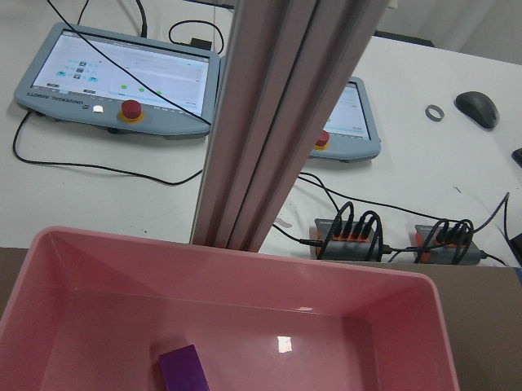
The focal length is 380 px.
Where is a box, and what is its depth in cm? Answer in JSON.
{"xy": [102, 303], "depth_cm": 35.0}
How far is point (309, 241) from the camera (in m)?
0.551
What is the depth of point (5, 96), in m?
0.600
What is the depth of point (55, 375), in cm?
31.1
